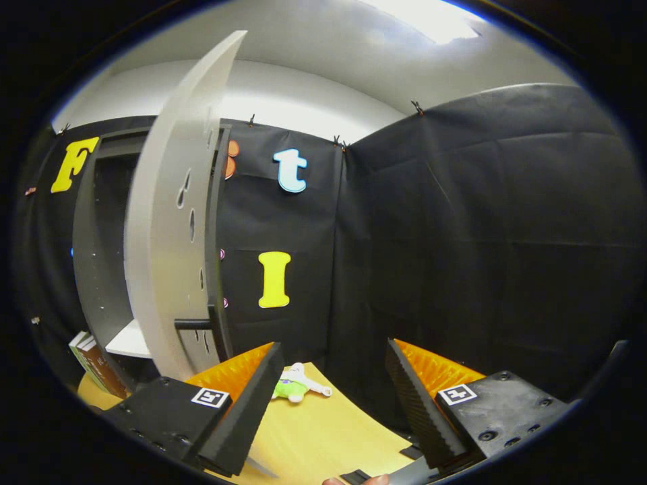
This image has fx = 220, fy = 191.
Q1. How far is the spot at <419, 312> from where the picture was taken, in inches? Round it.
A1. 30 inches.

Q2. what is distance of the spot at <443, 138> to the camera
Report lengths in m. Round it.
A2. The spot at <443, 138> sits about 0.68 meters away.

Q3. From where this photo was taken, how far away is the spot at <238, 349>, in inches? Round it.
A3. It's about 40 inches away.

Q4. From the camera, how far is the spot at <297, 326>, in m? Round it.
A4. About 1.21 meters.

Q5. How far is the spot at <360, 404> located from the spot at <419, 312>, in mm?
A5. I get 920 millimeters.

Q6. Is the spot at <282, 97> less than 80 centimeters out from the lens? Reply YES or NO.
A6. NO.

